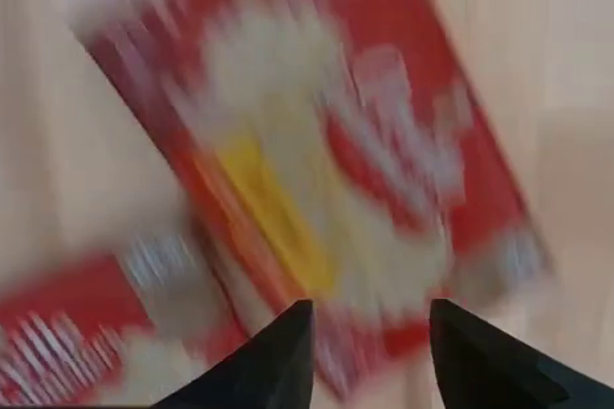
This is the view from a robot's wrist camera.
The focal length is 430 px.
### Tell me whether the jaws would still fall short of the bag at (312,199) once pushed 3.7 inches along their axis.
no

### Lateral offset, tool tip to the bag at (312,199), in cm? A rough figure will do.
left: 2 centimetres

